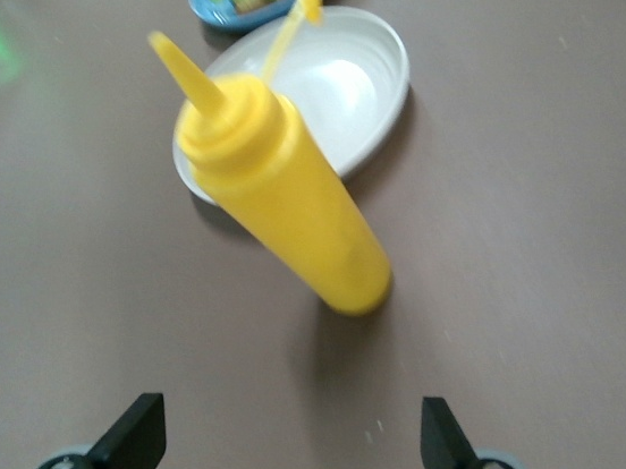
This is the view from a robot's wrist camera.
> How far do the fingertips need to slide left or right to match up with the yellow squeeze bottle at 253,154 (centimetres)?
Looks like 1.4 cm to the left.
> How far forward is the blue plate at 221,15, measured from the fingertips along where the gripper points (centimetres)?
Around 31.6 cm to go.
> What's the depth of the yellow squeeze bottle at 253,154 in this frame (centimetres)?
I'd say 14.7 cm.
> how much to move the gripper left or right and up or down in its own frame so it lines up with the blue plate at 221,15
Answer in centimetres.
It's 9.3 cm to the left and 26.3 cm up in the gripper's frame.
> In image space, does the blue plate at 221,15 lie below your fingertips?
No.
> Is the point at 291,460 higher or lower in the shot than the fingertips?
The point at 291,460 is lower in the shot.
